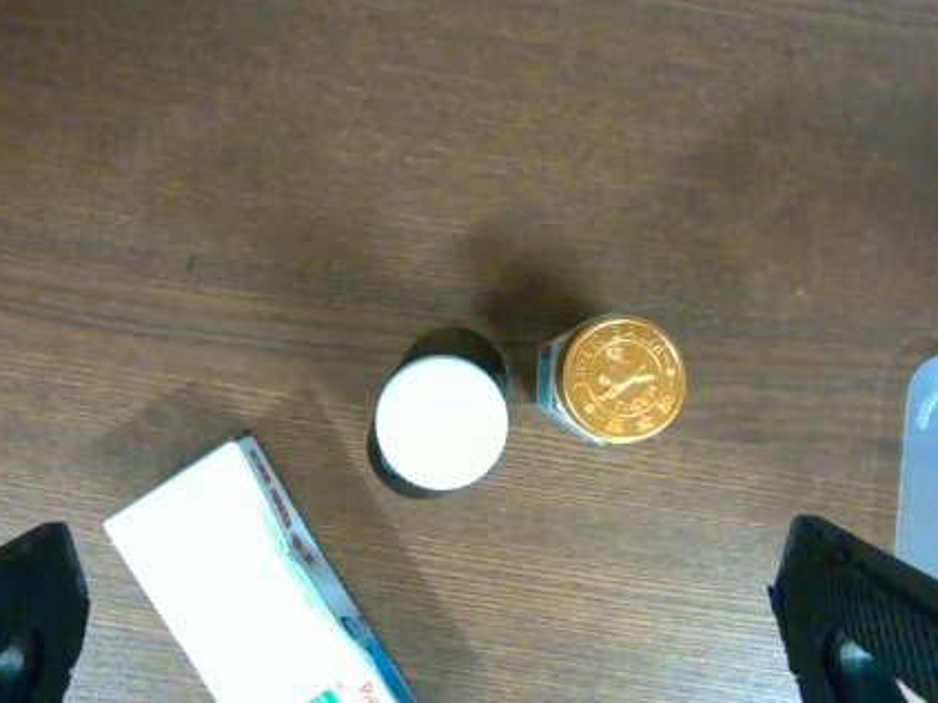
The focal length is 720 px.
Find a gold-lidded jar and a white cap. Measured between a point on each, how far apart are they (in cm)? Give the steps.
Gold-lidded jar: pixel (608, 367), depth ~ 22.1 cm
White cap: pixel (442, 406), depth ~ 16.2 cm
Offset in the image plane ~ 5.2 cm
Depth offset = 22.1 - 16.2 = 5.9 cm
Straight-line distance = sqrt(offset in the image plane**2 + depth offset**2) = sqrt(5.2**2 + 5.9**2) = 7.9 cm
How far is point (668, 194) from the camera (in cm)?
28.2
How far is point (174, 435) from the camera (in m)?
0.268
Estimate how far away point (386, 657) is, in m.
0.256
